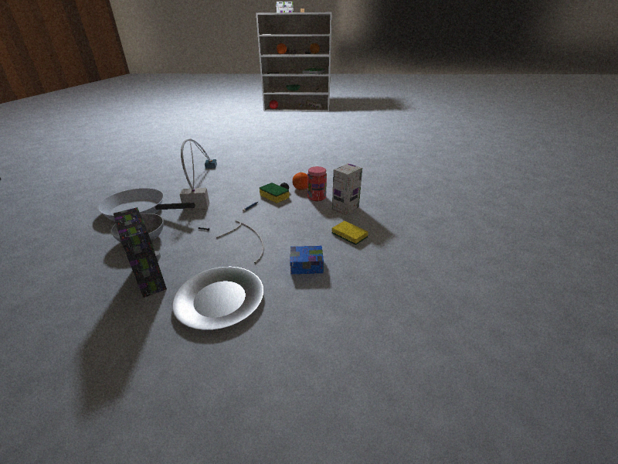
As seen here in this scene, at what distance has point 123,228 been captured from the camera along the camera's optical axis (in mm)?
817

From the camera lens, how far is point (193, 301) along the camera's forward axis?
86.2 cm

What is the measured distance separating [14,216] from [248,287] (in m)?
1.078

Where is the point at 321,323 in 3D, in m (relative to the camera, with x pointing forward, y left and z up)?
(0.800, -0.032, -0.229)

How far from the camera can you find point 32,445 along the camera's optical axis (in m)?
0.571

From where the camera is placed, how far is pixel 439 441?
1.875 ft

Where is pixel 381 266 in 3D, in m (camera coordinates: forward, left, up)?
(0.989, -0.224, -0.107)

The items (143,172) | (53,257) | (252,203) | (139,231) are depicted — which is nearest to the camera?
(139,231)

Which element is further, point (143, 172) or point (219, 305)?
point (143, 172)

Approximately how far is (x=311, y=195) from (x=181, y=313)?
0.727 metres

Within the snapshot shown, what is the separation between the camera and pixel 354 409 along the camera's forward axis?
621 mm

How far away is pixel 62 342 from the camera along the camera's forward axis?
0.755 meters

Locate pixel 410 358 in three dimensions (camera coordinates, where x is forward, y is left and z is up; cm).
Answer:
(71.5, -22.8, -28.3)

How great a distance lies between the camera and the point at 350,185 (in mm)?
1206

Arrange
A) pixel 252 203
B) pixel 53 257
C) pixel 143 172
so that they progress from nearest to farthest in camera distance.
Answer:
pixel 53 257, pixel 252 203, pixel 143 172

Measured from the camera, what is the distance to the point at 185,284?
0.901 meters

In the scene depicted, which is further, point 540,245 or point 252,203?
point 252,203

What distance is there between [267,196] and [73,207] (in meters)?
0.801

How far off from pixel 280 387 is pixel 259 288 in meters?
0.292

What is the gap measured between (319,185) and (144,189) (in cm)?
75.1

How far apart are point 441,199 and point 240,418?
1147mm

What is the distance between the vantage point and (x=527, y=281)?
3.047 ft

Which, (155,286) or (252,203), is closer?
(155,286)
